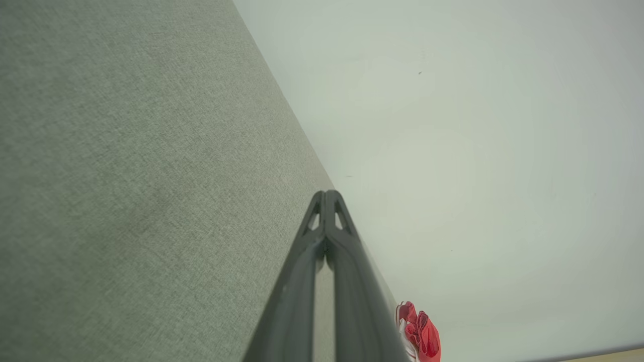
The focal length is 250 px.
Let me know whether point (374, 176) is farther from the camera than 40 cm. Yep.
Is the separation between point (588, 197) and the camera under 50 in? Yep.
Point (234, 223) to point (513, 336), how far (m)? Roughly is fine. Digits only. 1.31
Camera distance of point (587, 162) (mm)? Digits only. 570
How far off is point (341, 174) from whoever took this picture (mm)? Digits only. 674
